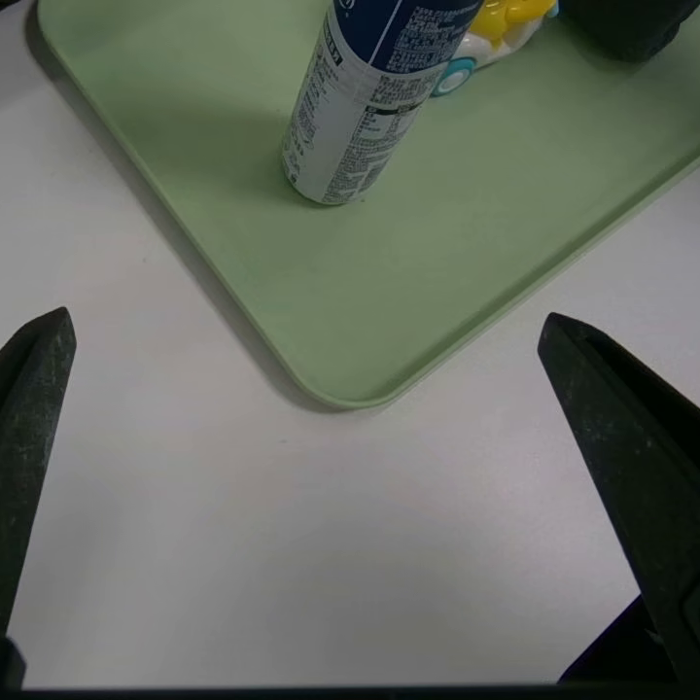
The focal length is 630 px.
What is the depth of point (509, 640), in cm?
27.2
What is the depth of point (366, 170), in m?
0.279
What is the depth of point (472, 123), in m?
0.340
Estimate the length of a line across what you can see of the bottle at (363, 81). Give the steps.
Real size ~ 4.6 cm
Opposite edges: (313, 53), (418, 112)
Size in pixels = sqrt((418 - 313)**2 + (112 - 53)**2) = 120 px
